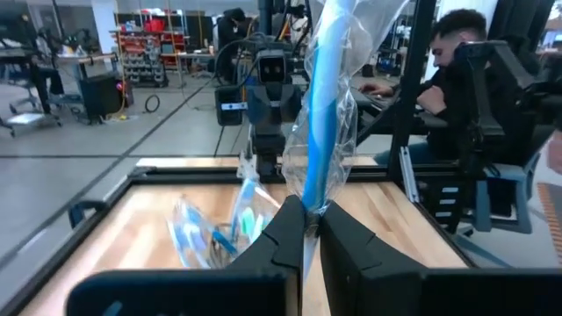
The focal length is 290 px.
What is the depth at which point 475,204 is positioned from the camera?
881 millimetres

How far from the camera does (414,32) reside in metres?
0.631

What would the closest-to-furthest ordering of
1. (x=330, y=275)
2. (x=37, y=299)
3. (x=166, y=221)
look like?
(x=330, y=275) < (x=37, y=299) < (x=166, y=221)

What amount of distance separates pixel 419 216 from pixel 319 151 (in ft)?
2.167

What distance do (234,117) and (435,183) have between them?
0.645 meters

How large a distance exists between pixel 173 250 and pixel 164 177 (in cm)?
28.7

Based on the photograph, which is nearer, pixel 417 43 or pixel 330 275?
pixel 330 275

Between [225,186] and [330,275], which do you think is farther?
[225,186]

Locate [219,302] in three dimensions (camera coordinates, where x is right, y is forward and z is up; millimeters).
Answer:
(-8, 36, -18)

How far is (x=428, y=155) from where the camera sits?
2.949 feet

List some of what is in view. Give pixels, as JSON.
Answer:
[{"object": "clear wrapper", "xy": [327, 96]}]

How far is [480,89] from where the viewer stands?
0.755m

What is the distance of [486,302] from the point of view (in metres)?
0.036

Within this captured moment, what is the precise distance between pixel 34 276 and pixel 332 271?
1.891ft

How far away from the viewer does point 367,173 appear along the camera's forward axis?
2.716ft

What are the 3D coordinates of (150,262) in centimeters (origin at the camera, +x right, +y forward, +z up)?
(-24.0, 51.1, -18.2)

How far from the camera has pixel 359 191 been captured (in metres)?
0.754

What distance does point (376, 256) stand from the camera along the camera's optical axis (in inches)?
2.47
